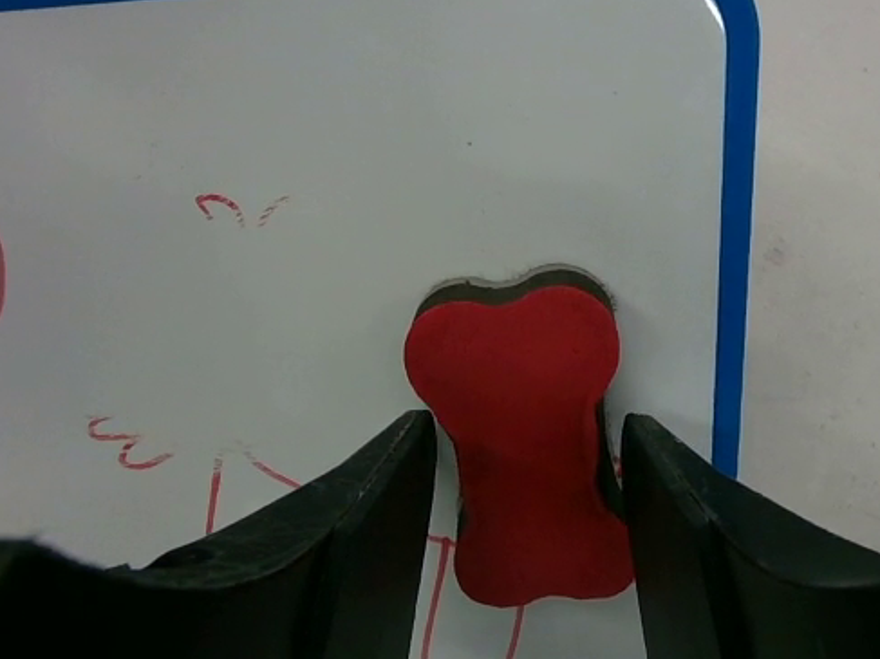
Question: If I slice the image with a vertical cut through the gripper, which piece, left or right, would not contain the red looped drawing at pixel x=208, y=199?
Answer: right

Question: If the camera were centred on the red looped drawing and should pan to centre the red eraser, which pan direction would be an error, left or right?
Answer: left

